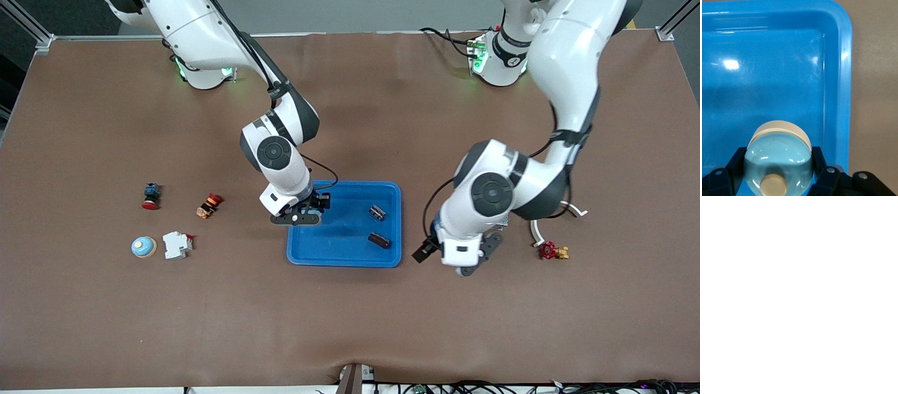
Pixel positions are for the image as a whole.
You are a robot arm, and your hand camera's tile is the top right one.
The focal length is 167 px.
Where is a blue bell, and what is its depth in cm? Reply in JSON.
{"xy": [778, 150], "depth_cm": 12.2}
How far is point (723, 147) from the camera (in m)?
0.223
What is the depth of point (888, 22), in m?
0.192
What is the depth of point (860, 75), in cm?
20.1
